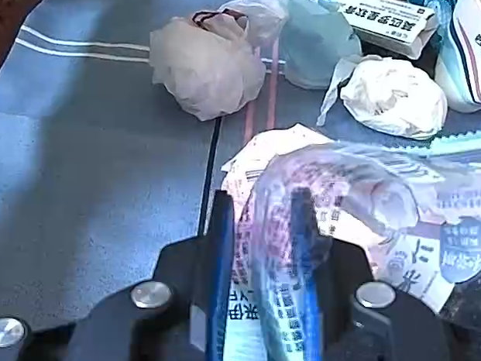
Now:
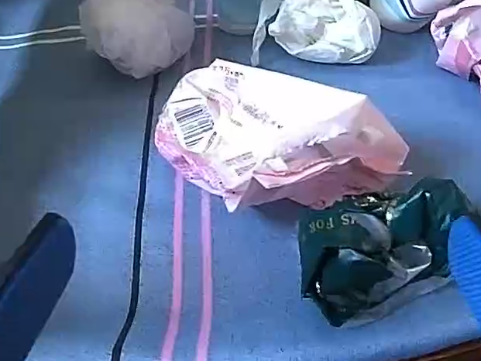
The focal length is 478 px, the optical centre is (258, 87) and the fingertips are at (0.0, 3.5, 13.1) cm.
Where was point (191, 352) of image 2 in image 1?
out of view
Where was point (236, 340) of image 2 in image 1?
out of view
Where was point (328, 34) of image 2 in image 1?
[398, 107]
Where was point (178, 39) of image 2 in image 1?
[249, 87]
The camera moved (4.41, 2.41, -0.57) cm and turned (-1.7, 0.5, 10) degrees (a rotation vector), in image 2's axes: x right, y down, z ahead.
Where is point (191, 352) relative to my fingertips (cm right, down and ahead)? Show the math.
Same point in image 1: out of view, so can't triangulate
Depth ≈ 17.1 cm
Right of the camera ≈ -2.7 cm
Down from the camera ≈ 10.8 cm
From the fingertips = (right, down, depth) − fingertips = (-2.7, 10.8, 17.1) − (0.0, 3.5, 13.1) = (-2.7, 7.3, 4.0) cm
Between the fingers? no
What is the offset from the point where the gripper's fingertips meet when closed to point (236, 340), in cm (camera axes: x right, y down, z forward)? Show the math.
Same point in image 1: out of view, so can't triangulate
Depth ≈ 17.8 cm
Right of the camera ≈ -0.9 cm
Down from the camera ≈ 10.5 cm
From the fingertips = (right, down, depth) − fingertips = (-0.9, 10.5, 17.8) − (0.0, 3.5, 13.1) = (-0.9, 7.0, 4.7) cm
Between the fingers? no
